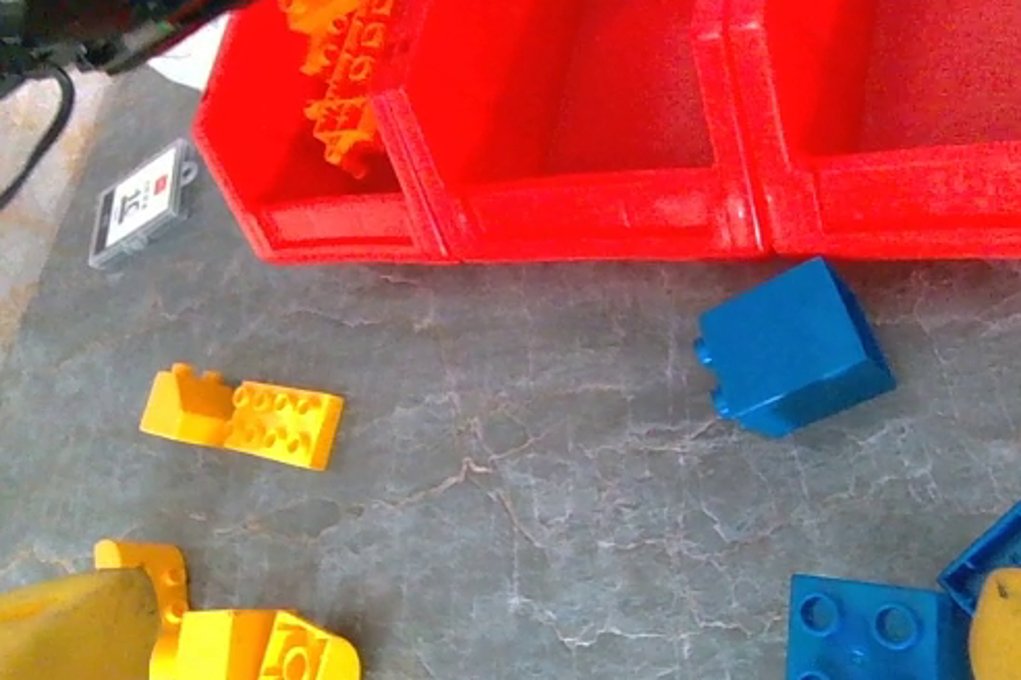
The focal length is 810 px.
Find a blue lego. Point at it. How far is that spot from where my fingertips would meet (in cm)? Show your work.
Where the fingertips would meet: at (567, 609), depth ≈ 9.3 cm
Blue lego: at (789, 347), depth ≈ 21.1 cm
Ahead = object depth − fingertip depth = 21.1 − 9.3 = 11.8 cm
Right of the fingertips ≈ 5.8 cm
Down from the fingertips ≈ -2.4 cm
Total distance = √(ahead² + right² + down²) = √(11.8² + 5.8² + (-2.4)²) = 13.4 cm
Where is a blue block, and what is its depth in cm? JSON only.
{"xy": [876, 652], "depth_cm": 17.1}
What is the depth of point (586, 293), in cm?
29.4
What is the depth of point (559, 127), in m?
0.32
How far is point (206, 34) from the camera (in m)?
0.45
